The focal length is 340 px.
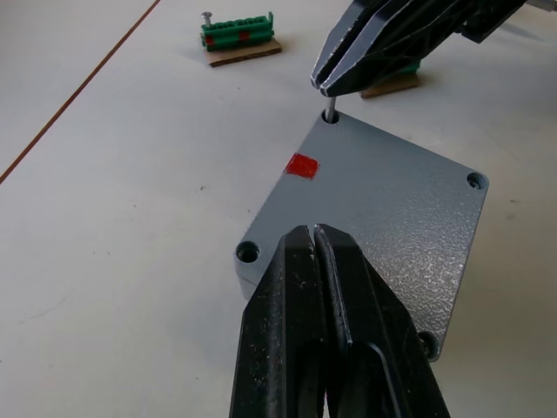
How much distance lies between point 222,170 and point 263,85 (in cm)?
7.0

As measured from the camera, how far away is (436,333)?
10.1cm

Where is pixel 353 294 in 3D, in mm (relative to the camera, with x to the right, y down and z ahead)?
(14, 17, 65)

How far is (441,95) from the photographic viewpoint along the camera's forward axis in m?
0.227

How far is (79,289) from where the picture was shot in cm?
15.5

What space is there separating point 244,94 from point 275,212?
12.6 cm

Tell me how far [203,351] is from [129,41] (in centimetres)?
20.8

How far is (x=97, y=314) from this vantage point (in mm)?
151

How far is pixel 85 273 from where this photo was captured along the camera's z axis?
0.522 feet

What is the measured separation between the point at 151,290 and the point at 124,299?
1.3 centimetres

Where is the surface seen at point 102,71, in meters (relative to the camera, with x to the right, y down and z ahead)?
(-0.114, -0.087, 0.219)

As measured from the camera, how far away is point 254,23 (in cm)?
22.2

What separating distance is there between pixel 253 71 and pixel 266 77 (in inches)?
0.40

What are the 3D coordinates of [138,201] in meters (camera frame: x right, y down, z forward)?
(-0.073, -0.003, 0.178)

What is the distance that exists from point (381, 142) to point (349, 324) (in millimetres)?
92

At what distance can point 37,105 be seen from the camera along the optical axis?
7.99 inches

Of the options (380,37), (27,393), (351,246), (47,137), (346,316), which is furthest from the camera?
(47,137)

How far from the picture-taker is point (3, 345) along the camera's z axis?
0.143 m

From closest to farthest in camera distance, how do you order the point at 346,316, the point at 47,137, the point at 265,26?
the point at 346,316 → the point at 47,137 → the point at 265,26

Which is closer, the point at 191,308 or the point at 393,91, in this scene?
the point at 191,308

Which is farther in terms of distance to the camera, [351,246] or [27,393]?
[27,393]

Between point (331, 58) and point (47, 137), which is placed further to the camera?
point (47, 137)

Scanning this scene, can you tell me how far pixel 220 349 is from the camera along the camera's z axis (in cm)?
14.7
